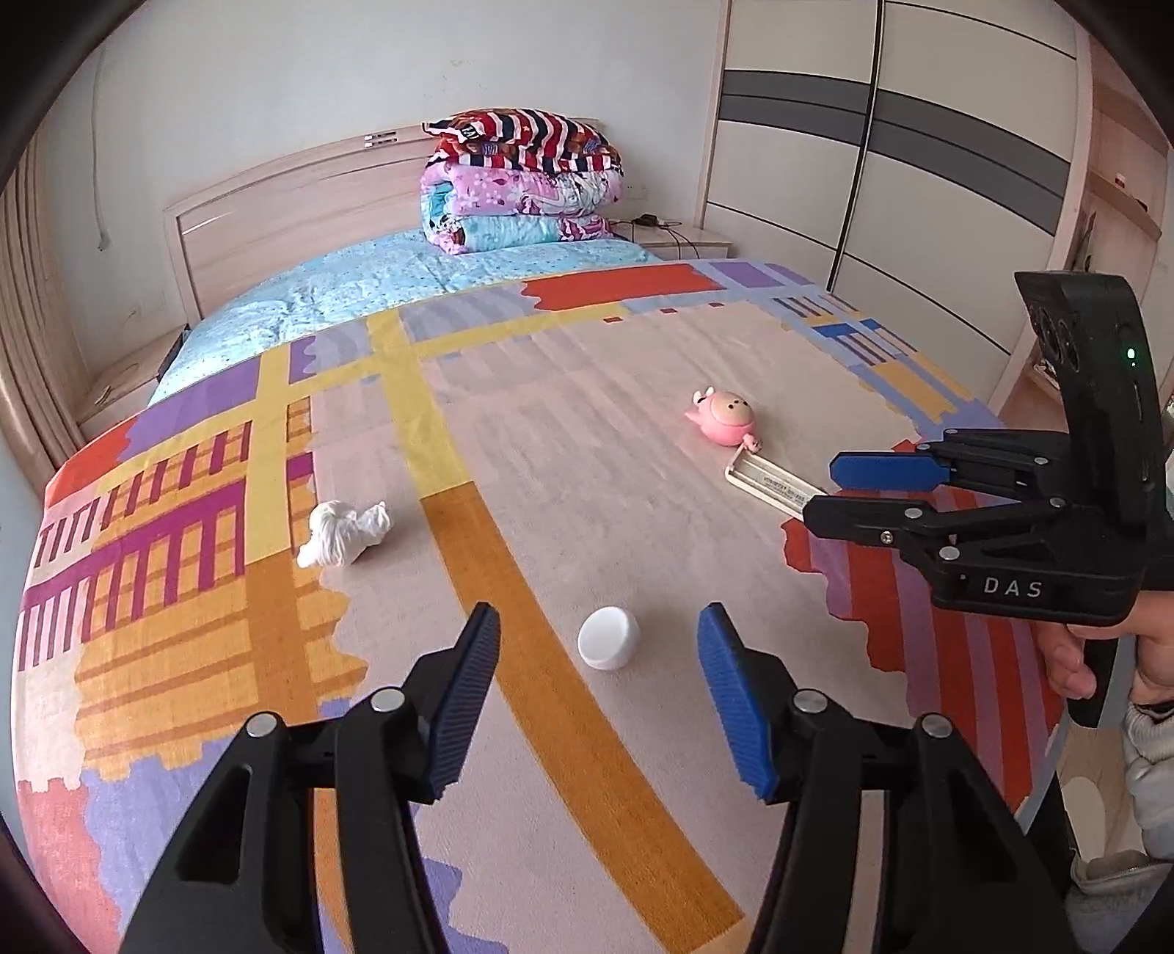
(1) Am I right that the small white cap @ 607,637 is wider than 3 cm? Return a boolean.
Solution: false
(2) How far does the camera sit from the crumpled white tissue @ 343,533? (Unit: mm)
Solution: 146 mm.
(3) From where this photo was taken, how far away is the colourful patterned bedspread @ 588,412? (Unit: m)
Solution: That's 0.232 m.
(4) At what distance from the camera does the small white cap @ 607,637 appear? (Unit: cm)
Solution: The small white cap @ 607,637 sits about 13.9 cm away.
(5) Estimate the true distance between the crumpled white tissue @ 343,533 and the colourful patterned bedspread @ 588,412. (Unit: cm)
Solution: About 13.6 cm, straight-line.
